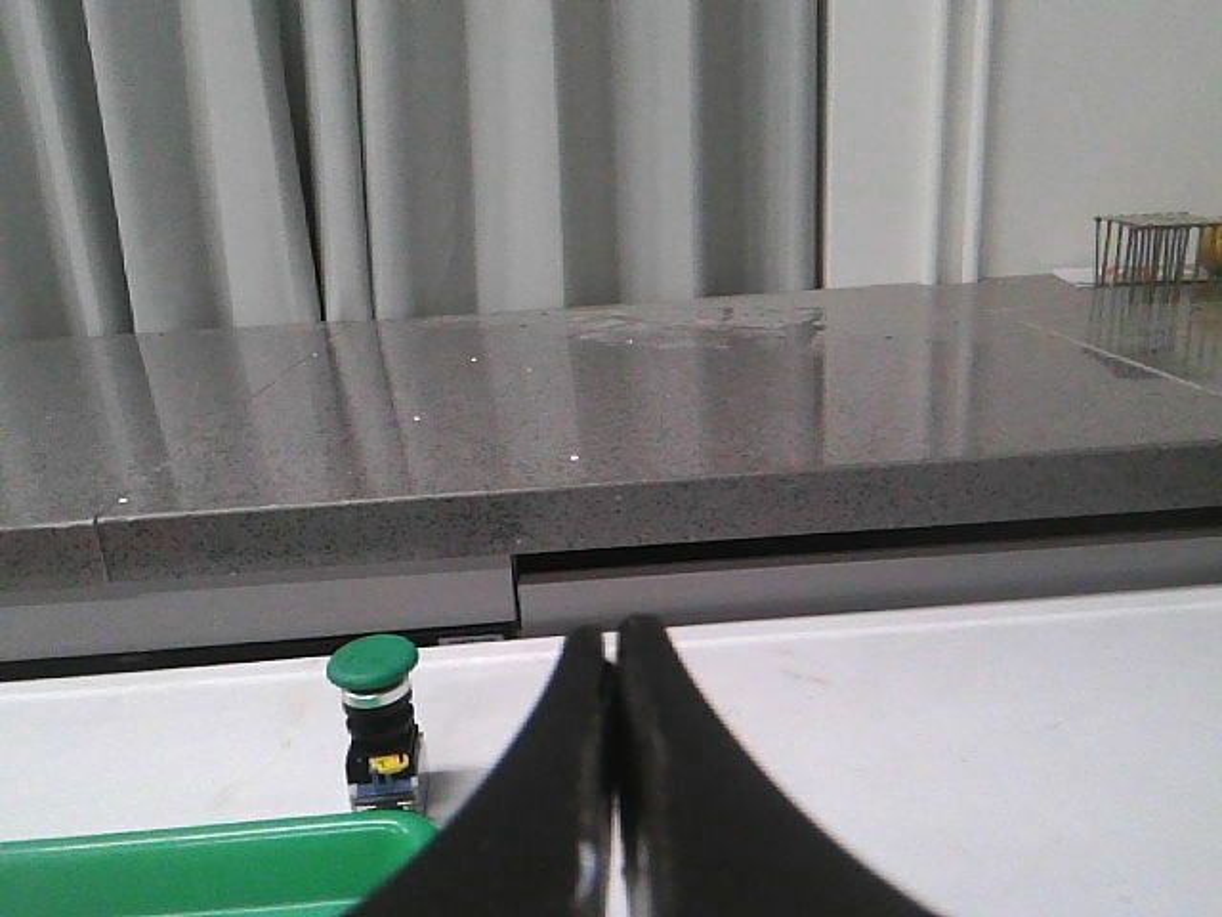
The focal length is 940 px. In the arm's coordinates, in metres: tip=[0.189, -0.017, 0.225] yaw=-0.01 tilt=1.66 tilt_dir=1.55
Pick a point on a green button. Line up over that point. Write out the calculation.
Green button: at (377, 717)
Going straight down, the gripper lands: below the picture
Offset right in the picture ≈ -0.110 m
Offset up in the picture ≈ 0.248 m
Picture right, in the arm's axes = (cos(yaw), sin(yaw)) = (cos(-0.01), sin(-0.01)) = (1.000, -0.010)
Picture up, in the arm's axes = (-sin(yaw), cos(yaw)) = (0.010, 1.000)
Move = offset right × picture right + offset up × picture up = -0.110 × (1.000, -0.010) + 0.248 × (0.010, 1.000) = (-0.108, 0.249) m
New position = tip + move = (0.189, -0.017) + (-0.108, 0.249) = (0.081, 0.232) m
Distance to move = √((-0.108)² + 0.249²) = 0.271 m
Already lined up (within 0.02 m)? 0.271 ≥ 0.02, so no
